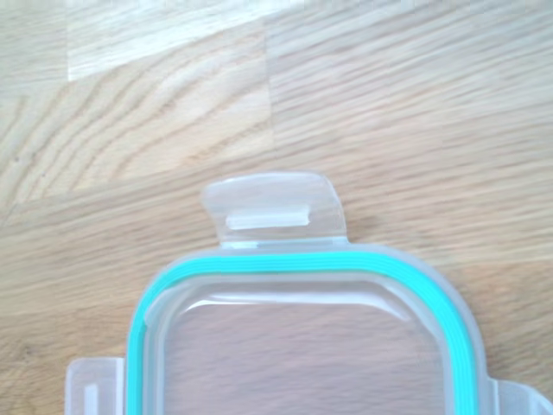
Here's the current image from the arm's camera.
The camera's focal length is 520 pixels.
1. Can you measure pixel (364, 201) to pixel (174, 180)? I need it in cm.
Best guess: 7.9cm.
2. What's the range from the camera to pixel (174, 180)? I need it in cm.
That's 20.9cm.
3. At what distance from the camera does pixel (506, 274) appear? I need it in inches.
6.1in from the camera.
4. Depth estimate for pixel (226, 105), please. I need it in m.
0.202m.
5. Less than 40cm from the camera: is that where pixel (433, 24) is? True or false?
True
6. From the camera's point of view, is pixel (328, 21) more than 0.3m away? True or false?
False
